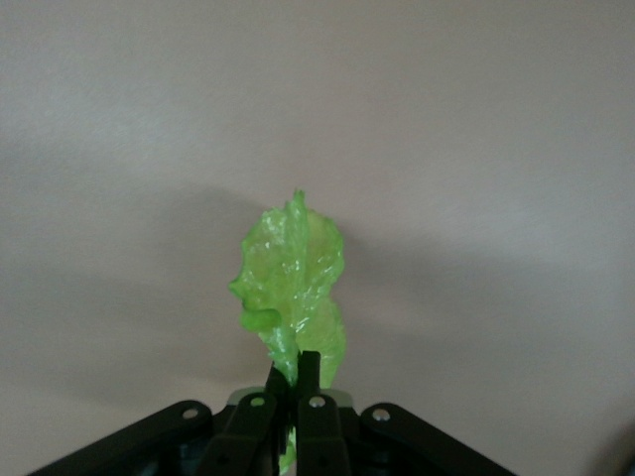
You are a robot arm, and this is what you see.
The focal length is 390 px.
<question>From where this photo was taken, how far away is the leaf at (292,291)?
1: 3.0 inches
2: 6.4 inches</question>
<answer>2</answer>
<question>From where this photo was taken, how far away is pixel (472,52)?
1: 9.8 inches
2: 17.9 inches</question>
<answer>1</answer>
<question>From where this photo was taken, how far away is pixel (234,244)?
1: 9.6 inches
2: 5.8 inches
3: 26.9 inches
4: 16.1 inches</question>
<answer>1</answer>
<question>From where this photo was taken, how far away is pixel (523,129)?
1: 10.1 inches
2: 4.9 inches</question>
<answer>1</answer>
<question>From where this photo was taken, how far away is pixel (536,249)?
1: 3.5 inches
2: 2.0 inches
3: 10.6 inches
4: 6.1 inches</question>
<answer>3</answer>
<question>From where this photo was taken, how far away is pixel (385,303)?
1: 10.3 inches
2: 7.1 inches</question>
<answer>1</answer>
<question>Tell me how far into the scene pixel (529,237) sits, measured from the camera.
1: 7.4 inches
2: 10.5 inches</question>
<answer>2</answer>
